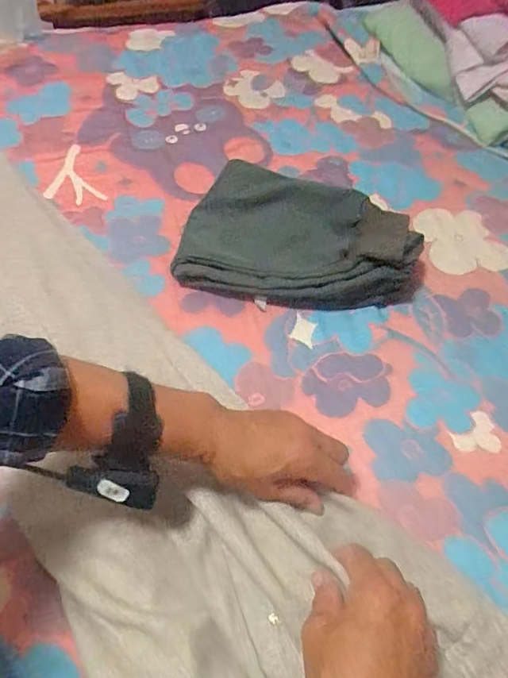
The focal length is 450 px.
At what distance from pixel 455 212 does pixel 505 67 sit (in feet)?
0.90

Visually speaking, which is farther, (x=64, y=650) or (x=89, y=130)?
(x=89, y=130)

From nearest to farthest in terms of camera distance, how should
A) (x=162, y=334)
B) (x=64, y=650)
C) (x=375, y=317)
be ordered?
(x=64, y=650) < (x=162, y=334) < (x=375, y=317)

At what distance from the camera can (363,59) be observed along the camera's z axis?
885 millimetres

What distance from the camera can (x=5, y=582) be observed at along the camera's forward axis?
40.6 centimetres

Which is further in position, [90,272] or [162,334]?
[90,272]

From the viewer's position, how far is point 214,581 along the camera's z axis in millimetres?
393

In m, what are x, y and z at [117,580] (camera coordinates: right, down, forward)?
(-0.121, 0.214, 0.398)

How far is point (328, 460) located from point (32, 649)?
0.30 meters

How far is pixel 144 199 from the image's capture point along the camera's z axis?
2.260 feet

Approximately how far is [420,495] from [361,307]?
236mm

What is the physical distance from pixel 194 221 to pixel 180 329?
170 mm

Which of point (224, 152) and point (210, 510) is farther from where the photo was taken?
point (224, 152)

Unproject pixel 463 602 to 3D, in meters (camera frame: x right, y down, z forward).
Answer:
(0.179, 0.226, 0.385)

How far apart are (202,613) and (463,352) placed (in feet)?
1.36

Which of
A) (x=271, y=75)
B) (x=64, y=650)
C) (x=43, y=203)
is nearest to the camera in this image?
(x=64, y=650)

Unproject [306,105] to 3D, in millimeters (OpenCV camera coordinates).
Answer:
(98, -432, 830)

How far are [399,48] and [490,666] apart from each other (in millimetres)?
1070

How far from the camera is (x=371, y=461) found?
48.4cm

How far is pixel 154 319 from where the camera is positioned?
55.7 centimetres

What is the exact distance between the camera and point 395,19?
963 millimetres

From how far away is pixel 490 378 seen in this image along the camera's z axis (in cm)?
54.1

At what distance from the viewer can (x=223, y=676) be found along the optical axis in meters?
0.36
